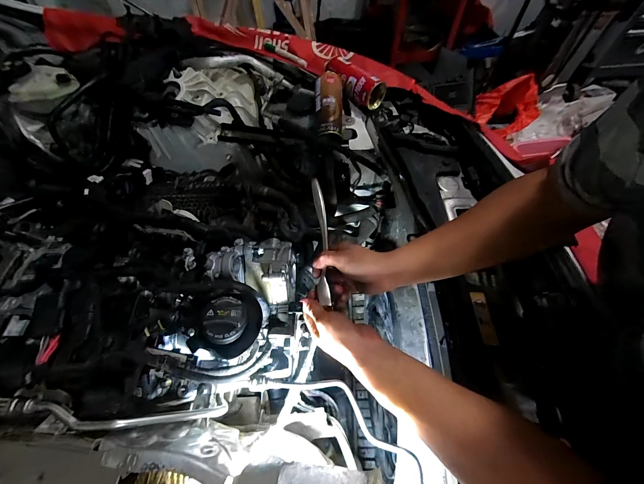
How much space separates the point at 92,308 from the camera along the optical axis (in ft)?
1.042

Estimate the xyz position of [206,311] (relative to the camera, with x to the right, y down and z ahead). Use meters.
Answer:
(-0.138, 0.083, 0.329)

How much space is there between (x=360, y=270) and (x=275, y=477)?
0.236 meters

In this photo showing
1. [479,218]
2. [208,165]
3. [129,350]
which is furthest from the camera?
[208,165]

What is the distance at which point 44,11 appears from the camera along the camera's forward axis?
74.2 centimetres

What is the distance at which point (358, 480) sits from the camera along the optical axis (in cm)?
27.5

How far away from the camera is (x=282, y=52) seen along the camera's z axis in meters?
0.810

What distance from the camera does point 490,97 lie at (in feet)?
6.596

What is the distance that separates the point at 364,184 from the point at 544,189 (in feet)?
1.527

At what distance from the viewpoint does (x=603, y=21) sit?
1675mm

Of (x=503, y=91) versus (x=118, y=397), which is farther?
(x=503, y=91)

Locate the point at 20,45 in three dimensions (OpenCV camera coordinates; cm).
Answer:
(-91.4, -59.4, 83.1)

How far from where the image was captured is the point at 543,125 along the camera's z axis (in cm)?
200.7

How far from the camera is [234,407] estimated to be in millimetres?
482

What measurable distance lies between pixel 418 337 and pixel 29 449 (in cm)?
48.7

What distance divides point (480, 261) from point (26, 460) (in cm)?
54.2

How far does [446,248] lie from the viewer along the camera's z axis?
368 millimetres

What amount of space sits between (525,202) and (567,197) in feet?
0.136

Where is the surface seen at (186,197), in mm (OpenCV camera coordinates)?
(-290, -94, 587)

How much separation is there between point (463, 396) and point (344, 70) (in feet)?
2.314

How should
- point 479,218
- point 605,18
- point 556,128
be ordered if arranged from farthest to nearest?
point 556,128 > point 605,18 > point 479,218

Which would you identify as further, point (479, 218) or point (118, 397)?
point (479, 218)

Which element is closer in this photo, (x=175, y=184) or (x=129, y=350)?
(x=129, y=350)
